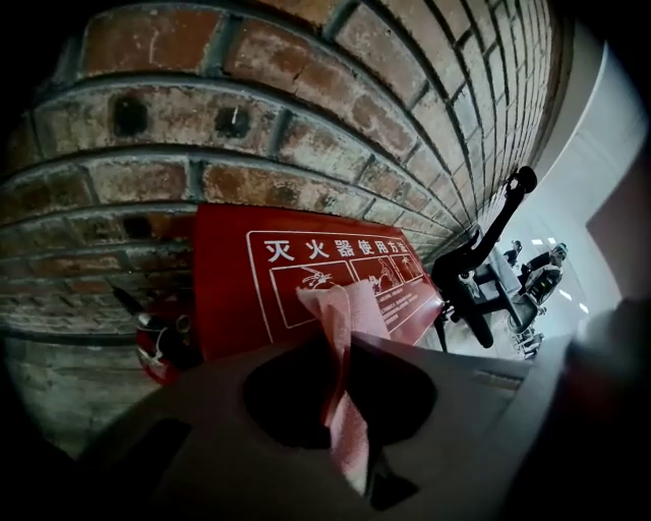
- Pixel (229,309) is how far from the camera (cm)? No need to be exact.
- 9 cm.
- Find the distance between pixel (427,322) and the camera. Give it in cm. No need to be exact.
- 19 cm.
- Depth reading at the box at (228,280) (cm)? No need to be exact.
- 9 cm.
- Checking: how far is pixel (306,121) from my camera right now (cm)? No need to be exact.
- 11 cm.
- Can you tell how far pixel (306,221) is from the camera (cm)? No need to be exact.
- 17 cm.
